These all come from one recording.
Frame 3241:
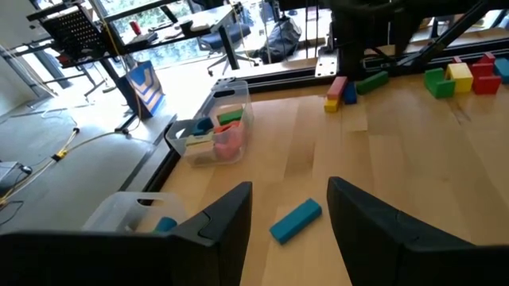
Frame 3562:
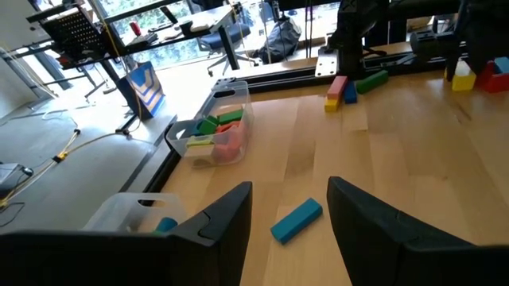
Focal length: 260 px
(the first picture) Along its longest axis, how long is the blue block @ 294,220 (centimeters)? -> About 7.8 cm
